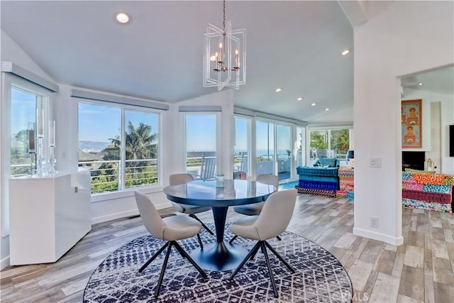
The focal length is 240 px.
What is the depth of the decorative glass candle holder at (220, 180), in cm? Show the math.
Opposite edges: (219, 173), (219, 188)
Actual size: about 16.4 cm
Apparent size = 188 - 173 = 15 px
Depth = focal length * actual size / apparent size = 240 * 16.4 / 15 = 262.4 cm
